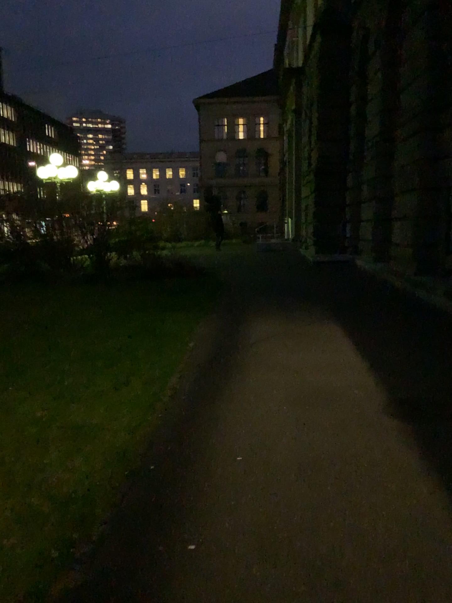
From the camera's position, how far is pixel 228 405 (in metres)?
3.94

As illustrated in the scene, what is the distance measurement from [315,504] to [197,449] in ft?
3.01

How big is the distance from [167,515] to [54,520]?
55 centimetres

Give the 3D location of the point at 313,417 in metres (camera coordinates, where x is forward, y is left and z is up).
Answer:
(3.64, -0.64, -0.89)

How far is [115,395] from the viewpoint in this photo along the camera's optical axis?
13.6 feet

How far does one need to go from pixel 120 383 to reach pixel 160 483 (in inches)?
67.8

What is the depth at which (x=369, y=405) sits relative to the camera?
150 inches

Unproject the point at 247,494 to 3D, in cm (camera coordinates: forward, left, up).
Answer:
(266, -12, -106)

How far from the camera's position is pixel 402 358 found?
491 cm

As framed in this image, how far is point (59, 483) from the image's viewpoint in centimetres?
280

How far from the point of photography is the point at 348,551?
220 centimetres

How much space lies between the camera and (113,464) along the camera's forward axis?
3029 mm

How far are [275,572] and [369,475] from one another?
94 cm

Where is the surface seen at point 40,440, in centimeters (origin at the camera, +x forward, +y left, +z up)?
(331, 123, -96)

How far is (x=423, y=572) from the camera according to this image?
2.06 meters

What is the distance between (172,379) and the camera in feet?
15.1
